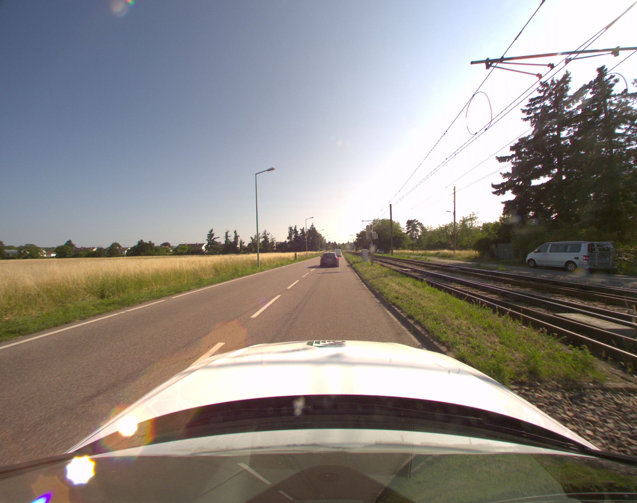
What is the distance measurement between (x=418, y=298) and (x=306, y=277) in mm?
9065

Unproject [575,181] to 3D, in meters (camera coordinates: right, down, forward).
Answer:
(22.97, -6.15, 21.69)

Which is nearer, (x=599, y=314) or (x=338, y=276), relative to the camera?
(x=599, y=314)

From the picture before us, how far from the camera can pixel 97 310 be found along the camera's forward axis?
6.47 metres

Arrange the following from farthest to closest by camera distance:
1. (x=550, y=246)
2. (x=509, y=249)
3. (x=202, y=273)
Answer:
(x=509, y=249), (x=550, y=246), (x=202, y=273)

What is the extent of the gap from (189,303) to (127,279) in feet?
10.7

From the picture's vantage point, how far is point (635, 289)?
7.55 m

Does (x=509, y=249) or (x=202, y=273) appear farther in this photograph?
(x=509, y=249)

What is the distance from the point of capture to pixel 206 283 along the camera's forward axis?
11424 millimetres

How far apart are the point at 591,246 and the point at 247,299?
21.3 meters

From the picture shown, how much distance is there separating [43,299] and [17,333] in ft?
7.23

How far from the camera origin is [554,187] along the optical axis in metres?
25.9

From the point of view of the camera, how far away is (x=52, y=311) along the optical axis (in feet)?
20.3

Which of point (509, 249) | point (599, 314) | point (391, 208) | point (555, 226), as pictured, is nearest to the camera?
point (599, 314)

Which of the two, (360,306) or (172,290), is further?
(172,290)

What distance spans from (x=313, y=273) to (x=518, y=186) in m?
29.6

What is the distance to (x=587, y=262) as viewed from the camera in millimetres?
14323

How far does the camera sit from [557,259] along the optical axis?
1613cm

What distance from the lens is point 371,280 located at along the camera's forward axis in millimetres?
10835

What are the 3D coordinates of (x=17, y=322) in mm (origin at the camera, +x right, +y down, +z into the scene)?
(-6611, 1555, 5156)

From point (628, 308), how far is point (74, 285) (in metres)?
14.7

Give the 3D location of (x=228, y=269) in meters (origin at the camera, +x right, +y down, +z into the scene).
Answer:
(-6.74, 1.38, 16.99)

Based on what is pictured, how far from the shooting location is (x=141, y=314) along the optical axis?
6131 millimetres
